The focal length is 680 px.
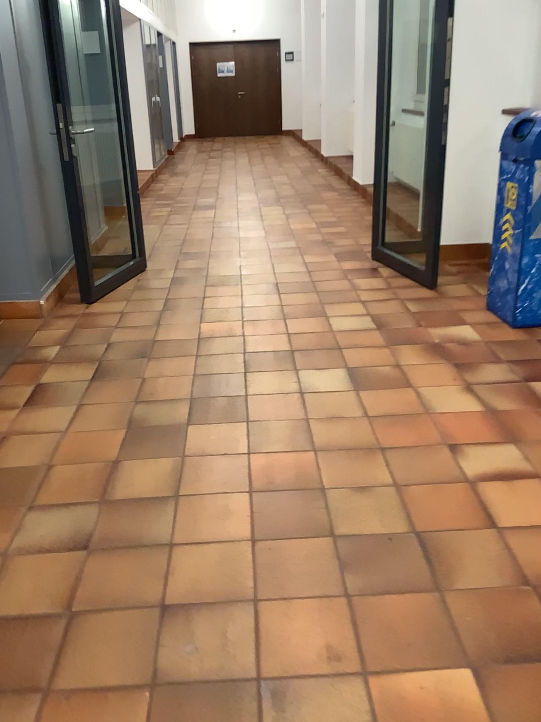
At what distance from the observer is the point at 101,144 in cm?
444

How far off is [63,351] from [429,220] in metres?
2.43

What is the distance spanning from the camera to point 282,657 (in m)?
1.65

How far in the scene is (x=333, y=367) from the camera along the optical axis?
127 inches

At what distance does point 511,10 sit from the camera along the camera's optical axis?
172 inches

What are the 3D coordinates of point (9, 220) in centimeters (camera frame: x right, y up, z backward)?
(-152, 82, -388)

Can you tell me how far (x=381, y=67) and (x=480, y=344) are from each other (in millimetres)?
2309

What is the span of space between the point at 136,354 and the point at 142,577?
5.55 ft

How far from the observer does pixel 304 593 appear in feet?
6.08

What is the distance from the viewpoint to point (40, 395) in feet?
10.0

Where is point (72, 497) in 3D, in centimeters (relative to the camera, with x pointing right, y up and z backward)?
(-67, -46, -230)

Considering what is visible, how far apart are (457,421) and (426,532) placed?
75 centimetres

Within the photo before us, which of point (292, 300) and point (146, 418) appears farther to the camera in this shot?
point (292, 300)

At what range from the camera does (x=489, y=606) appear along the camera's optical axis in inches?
70.6

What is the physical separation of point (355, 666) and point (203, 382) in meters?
1.68

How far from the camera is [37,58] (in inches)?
148

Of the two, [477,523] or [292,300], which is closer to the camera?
[477,523]

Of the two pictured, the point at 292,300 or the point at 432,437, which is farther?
the point at 292,300

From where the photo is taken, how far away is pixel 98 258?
4.48 metres

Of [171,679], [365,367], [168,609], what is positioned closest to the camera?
[171,679]

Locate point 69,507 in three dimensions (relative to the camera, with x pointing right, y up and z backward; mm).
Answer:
(-668, -485, -2249)

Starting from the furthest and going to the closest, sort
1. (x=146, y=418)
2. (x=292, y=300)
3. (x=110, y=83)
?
(x=110, y=83) → (x=292, y=300) → (x=146, y=418)

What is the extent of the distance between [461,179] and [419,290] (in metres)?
1.10
